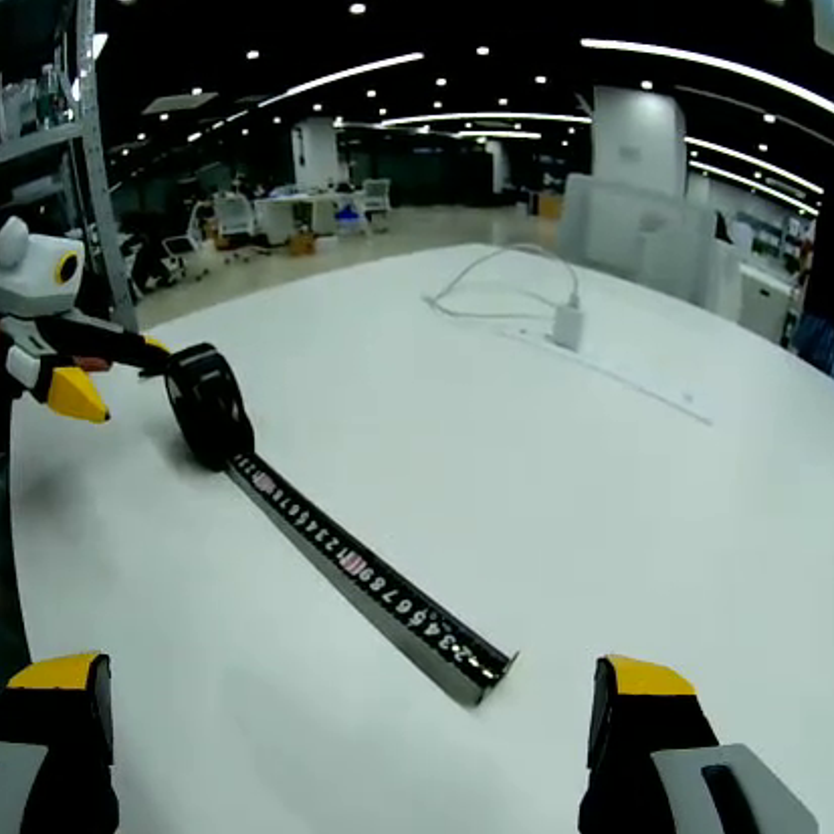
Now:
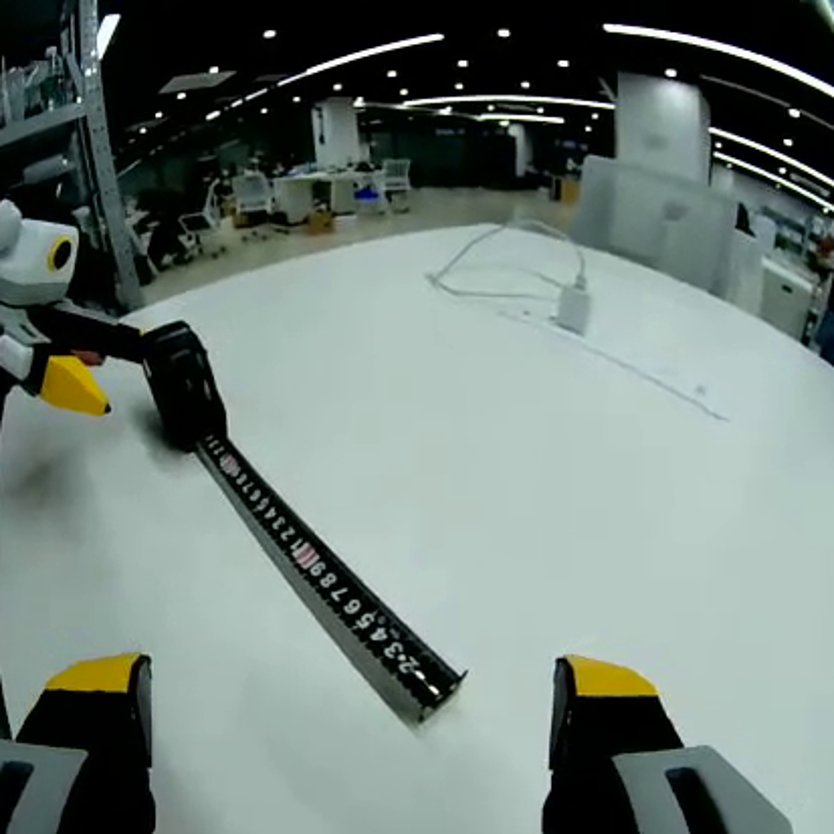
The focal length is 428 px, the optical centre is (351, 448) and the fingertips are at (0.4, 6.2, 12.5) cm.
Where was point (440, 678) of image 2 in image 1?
[492, 663]
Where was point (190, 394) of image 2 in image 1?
[220, 415]
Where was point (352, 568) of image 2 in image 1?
[399, 572]
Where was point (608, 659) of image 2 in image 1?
[647, 659]
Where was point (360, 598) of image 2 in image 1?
[410, 598]
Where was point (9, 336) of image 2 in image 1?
[18, 347]
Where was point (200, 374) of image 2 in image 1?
[230, 395]
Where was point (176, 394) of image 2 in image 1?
[201, 415]
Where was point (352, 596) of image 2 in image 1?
[403, 597]
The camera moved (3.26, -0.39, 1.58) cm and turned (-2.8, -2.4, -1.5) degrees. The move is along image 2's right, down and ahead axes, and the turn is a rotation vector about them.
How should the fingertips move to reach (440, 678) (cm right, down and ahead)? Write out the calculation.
Same point in image 1: (492, 663)
Lens distortion: too large to triangulate
Estimated depth: about 15.8 cm
Right of the camera: about 3.7 cm
Down from the camera: about 9.6 cm
From the fingertips = (right, down, depth) - fingertips = (3.7, 9.6, 15.8) - (0.4, 6.2, 12.5) = (3.3, 3.4, 3.3) cm
If I closed now, would that point be between the fingertips? no
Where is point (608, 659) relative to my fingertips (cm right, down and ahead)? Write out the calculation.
Same point in image 1: (647, 659)
Lens distortion: too large to triangulate
Estimated depth: about 16.4 cm
Right of the camera: about 12.6 cm
Down from the camera: about 10.3 cm
From the fingertips = (right, down, depth) - fingertips = (12.6, 10.3, 16.4) - (0.4, 6.2, 12.5) = (12.2, 4.1, 3.9) cm
If I closed now, would that point be between the fingertips? no
